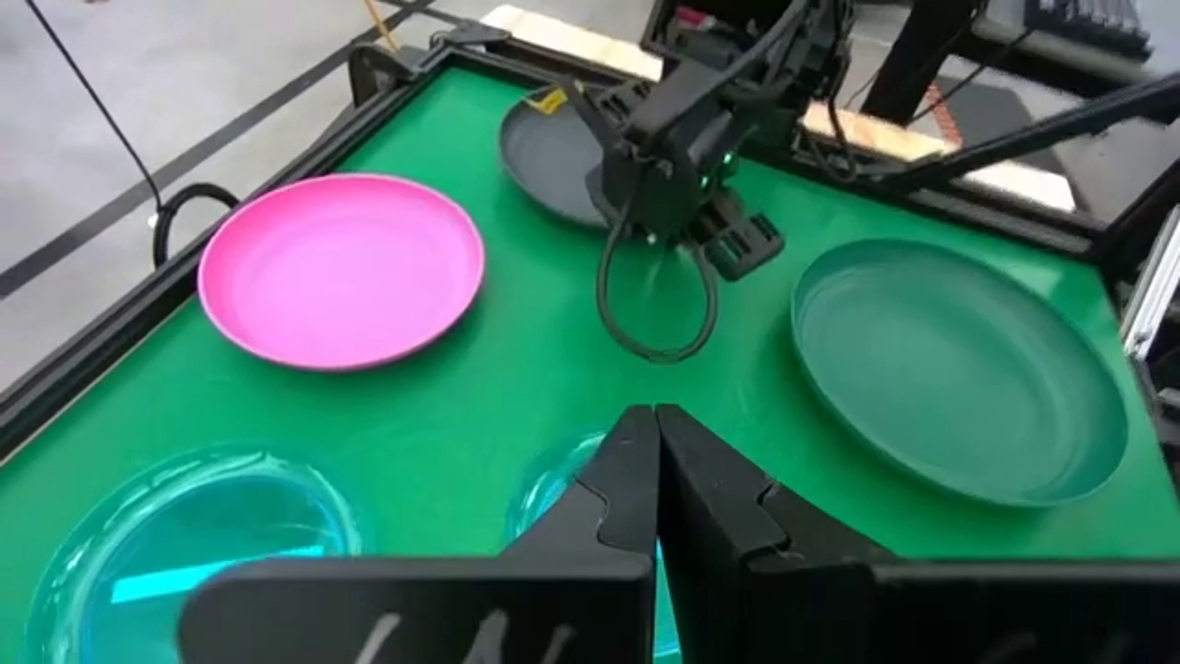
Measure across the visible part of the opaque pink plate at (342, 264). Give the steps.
Physical size ≈ 19.4 cm
Edges: (200, 272), (482, 272)
Apparent size = 482 − 200 = 282 px
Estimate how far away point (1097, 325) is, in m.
0.55
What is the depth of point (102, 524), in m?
0.32
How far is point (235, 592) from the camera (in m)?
0.04
